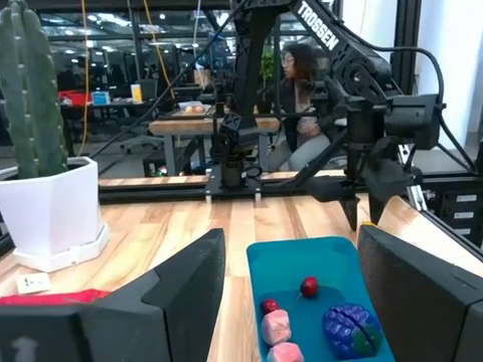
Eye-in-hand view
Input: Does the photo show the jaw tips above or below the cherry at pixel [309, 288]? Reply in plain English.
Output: The jaw tips appear above the cherry at pixel [309, 288] in the photo.
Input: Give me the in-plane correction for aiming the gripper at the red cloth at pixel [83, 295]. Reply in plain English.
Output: Move 23.4 cm left and 21.6 cm down to align with the red cloth at pixel [83, 295].
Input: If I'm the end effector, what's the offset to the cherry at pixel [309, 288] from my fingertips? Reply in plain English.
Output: Travel 4.9 cm right, 20.0 cm down and 23.5 cm forward.
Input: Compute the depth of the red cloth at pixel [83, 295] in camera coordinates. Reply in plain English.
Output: About 40.8 cm.
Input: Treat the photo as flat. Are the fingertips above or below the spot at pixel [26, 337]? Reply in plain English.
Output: In the photo, the fingertips are above the spot at pixel [26, 337].
